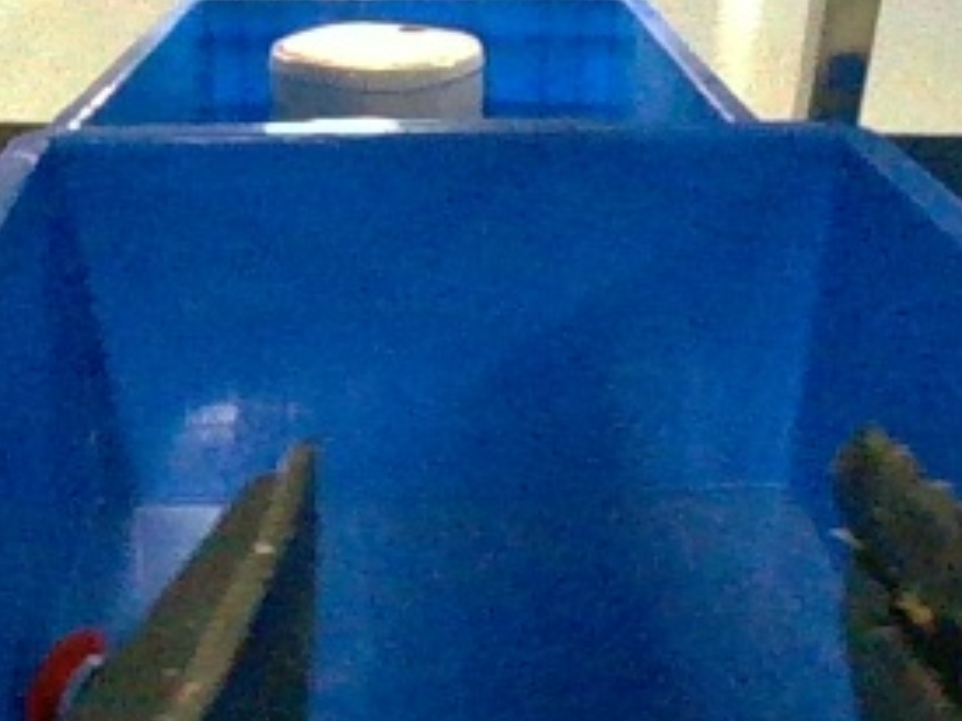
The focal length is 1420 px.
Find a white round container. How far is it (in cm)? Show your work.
Location: (355, 71)
Endpoints: (271, 70), (481, 70)
Span in pixels = 481 - 271 = 210 px
Actual span ~ 13.8 cm
Distance from the camera = focal length * actual span / span in pixels = 1420 * 13.8 / 210 = 93.3 cm
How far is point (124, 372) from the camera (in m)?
0.612
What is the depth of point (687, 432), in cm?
63.6
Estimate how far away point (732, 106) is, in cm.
74.0
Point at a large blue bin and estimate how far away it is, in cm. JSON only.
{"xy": [501, 554], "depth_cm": 59.9}
